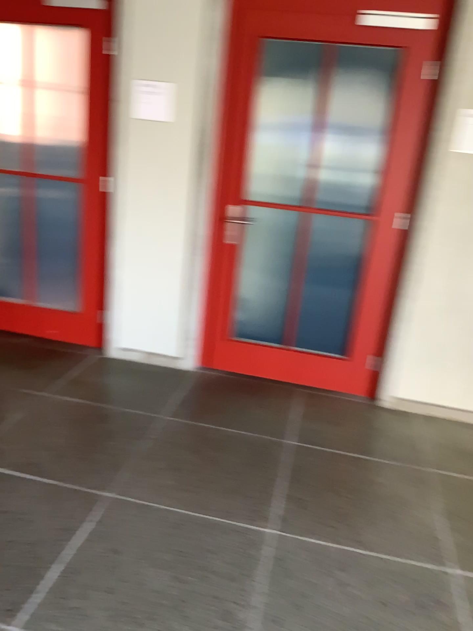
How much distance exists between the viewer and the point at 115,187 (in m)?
3.27

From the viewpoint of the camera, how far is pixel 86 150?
3.26 metres

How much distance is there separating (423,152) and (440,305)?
0.85 meters

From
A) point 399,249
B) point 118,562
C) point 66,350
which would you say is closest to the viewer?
point 118,562

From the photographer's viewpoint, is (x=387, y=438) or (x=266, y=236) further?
(x=266, y=236)

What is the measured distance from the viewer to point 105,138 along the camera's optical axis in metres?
3.24

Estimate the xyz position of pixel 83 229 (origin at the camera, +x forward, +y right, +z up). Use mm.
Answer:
(3391, -986, 541)

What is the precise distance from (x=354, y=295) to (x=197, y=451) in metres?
1.37

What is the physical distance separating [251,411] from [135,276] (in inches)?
44.7

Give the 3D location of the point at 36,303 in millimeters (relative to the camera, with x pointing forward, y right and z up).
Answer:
(3641, -1381, 72)

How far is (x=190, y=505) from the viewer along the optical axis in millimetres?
2172

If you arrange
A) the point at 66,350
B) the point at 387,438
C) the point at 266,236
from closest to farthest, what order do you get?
the point at 387,438, the point at 66,350, the point at 266,236

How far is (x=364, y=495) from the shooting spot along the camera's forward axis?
7.72 ft

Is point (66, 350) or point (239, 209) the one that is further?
point (66, 350)

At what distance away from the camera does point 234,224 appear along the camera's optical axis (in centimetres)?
320

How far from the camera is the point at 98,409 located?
2.83m

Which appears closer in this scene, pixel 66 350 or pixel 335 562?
pixel 335 562

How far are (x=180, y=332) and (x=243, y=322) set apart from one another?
0.96 metres

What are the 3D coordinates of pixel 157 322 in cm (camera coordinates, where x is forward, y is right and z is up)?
(341, -52, -6)

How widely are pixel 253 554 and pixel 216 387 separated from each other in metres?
1.40

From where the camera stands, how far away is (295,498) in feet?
7.49

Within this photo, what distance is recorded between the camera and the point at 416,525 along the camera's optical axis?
220 centimetres

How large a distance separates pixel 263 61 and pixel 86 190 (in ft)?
4.63
